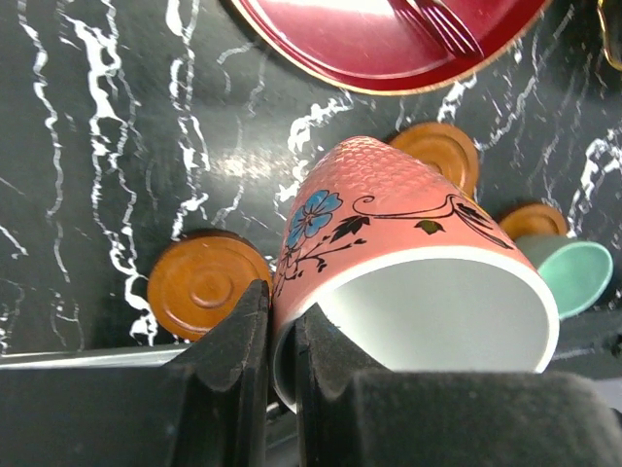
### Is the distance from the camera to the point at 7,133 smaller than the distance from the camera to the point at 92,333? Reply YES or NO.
YES

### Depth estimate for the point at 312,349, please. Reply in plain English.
From the lens, the point at 312,349 is about 85mm away.

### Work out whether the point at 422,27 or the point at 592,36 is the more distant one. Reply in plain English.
When the point at 422,27 and the point at 592,36 are compared by camera distance, the farther is the point at 592,36.

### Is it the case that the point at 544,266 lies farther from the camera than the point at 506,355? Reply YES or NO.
YES

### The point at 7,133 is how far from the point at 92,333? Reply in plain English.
The point at 92,333 and the point at 7,133 sit about 181mm from each other.

